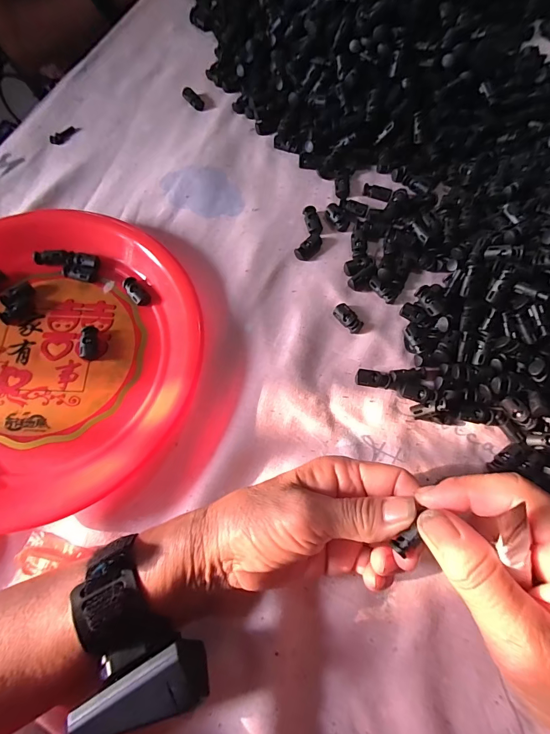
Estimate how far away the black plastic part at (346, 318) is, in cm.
30.4
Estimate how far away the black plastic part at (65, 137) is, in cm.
38.1
